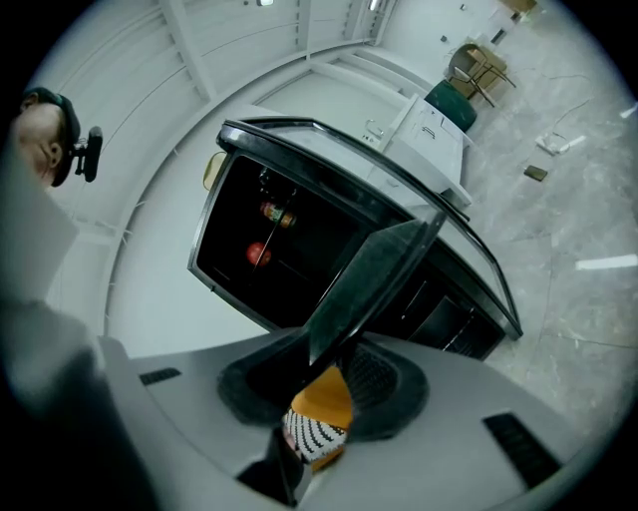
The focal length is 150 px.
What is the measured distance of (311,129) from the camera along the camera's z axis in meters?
0.430

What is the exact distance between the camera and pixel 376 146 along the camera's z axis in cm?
121.7

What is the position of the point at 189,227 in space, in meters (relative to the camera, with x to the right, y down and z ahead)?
(-1.138, -0.235, 1.025)

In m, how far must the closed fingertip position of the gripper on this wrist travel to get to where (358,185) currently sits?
0.197

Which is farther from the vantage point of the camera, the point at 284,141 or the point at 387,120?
the point at 387,120

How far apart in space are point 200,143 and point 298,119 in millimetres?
1623

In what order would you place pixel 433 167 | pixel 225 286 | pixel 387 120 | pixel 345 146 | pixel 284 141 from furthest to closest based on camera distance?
pixel 387 120 > pixel 433 167 > pixel 345 146 > pixel 225 286 > pixel 284 141

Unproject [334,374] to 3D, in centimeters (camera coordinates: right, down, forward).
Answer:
(5.5, 60.7, 64.2)

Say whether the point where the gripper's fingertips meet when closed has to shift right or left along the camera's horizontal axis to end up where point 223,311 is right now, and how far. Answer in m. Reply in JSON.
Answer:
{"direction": "left", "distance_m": 0.749}

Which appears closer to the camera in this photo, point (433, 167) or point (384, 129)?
point (433, 167)

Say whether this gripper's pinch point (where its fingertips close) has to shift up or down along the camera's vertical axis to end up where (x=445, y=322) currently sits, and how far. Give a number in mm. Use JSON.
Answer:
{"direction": "down", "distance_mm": 214}

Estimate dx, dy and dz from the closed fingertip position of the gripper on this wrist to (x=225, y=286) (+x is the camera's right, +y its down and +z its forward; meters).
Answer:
(-0.246, 0.031, 0.239)

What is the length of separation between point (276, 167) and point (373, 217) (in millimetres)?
188

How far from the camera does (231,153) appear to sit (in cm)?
26.9

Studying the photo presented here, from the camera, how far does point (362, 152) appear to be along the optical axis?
0.436m

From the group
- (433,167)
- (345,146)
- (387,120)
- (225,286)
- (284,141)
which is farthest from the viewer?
(387,120)

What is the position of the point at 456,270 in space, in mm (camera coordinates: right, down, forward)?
(243, 30, 223)

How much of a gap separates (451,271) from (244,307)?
455 millimetres

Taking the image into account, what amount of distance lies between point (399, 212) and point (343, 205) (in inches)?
3.50

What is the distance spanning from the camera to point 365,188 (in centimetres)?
20.9

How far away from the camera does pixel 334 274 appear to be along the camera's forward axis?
587 millimetres

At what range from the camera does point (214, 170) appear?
0.286 metres

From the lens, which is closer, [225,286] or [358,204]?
[358,204]

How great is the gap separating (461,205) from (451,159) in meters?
0.359

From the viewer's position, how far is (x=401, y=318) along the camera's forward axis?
0.613 meters

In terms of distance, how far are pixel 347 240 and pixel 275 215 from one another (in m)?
0.272

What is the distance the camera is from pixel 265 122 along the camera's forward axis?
274 millimetres
